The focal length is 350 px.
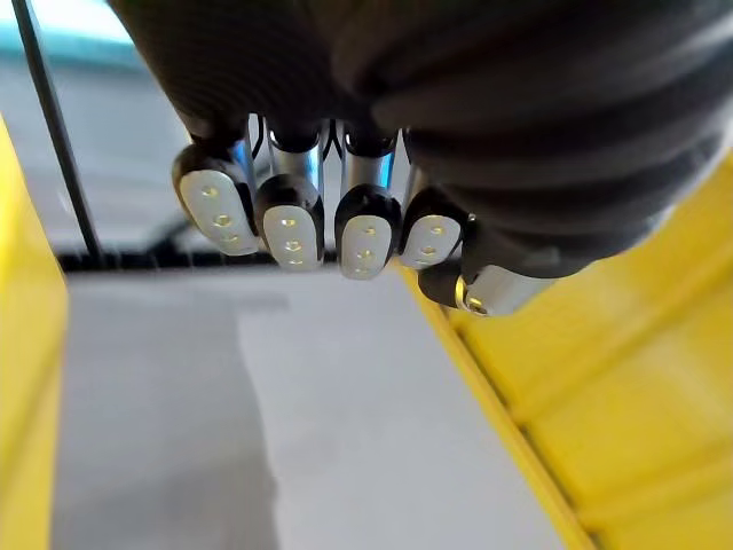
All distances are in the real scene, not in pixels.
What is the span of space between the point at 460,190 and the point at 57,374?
0.577 meters

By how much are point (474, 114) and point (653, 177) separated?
0.028 m

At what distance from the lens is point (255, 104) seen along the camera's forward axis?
0.245 ft

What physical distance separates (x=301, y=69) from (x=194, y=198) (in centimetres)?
4.9

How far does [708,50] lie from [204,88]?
0.079m

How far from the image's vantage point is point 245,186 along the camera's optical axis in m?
0.105

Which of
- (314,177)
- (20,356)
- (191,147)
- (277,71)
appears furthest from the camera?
(20,356)

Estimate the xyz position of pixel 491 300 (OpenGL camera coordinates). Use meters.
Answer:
(0.035, -0.004, -0.101)

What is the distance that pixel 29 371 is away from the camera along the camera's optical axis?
36.7 centimetres

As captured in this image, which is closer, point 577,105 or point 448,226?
point 577,105

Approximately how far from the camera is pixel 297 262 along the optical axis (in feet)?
0.416

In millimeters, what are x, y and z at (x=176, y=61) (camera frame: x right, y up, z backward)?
(-33, 38, -58)

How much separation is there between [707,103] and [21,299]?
1.706ft

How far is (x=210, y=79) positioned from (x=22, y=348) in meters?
0.453

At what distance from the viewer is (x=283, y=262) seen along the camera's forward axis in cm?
12.5

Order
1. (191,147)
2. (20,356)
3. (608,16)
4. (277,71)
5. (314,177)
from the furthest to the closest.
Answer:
(20,356) → (314,177) → (191,147) → (277,71) → (608,16)

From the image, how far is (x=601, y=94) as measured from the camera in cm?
4.6

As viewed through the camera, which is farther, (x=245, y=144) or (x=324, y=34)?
(x=245, y=144)

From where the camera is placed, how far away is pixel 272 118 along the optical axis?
78 mm

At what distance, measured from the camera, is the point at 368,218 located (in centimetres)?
10.2

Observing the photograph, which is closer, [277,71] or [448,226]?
[277,71]

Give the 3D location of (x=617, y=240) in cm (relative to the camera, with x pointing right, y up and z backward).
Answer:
(4.5, 0.9, -6.3)

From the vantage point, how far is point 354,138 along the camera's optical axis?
102 millimetres
